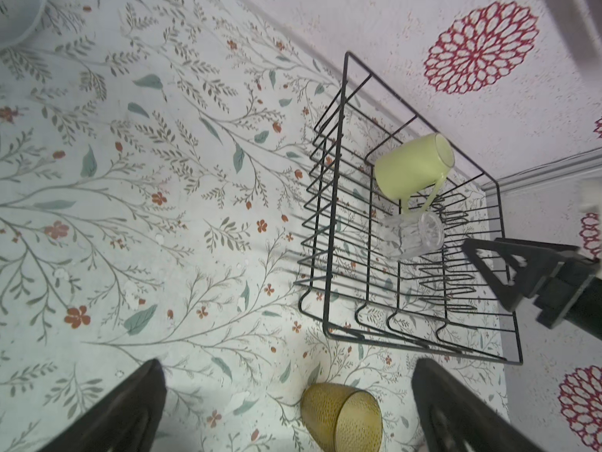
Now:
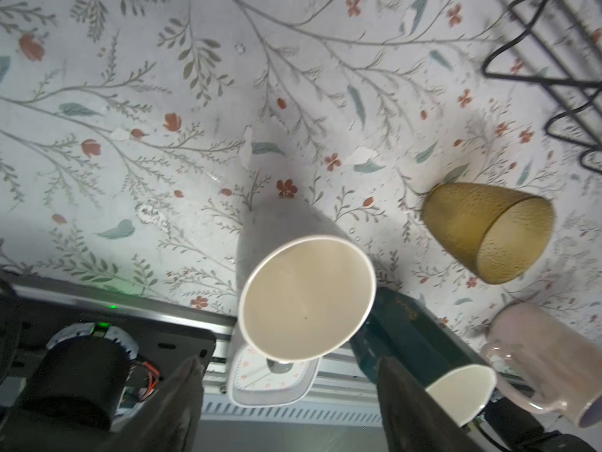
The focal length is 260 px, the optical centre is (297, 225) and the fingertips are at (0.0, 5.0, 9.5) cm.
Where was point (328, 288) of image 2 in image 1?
out of view
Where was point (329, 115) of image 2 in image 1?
[202, 385]
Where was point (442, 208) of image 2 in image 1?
[310, 414]
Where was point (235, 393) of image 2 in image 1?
out of view
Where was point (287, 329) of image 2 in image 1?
out of view
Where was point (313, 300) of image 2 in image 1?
out of view
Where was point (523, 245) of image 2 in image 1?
[372, 421]
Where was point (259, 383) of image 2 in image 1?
out of view
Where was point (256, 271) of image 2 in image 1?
out of view
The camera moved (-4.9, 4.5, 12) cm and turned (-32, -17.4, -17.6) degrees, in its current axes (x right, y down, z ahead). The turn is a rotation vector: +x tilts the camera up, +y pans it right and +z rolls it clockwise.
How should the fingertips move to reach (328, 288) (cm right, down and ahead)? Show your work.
Match in image 1: out of view, so can't triangulate
Depth by eye ≈ 17.7 cm
Right of the camera ≈ 2.1 cm
Down from the camera ≈ 4.1 cm
From the fingertips = (right, down, depth) - fingertips = (2.1, 4.1, 17.7) - (0.0, 5.0, 9.5) = (2.1, -0.9, 8.2) cm
Between the fingers? no
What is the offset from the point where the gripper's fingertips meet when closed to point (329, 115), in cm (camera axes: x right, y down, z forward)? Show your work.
Match in image 1: (202, 385)
Lens distortion: small, but non-square pixels can throw off triangulation
Depth by eye ≈ 20.7 cm
Right of the camera ≈ 2.6 cm
Down from the camera ≈ -8.2 cm
From the fingertips = (right, down, depth) - fingertips = (2.6, -8.2, 20.7) - (0.0, 5.0, 9.5) = (2.6, -13.2, 11.2) cm
Between the fingers? no
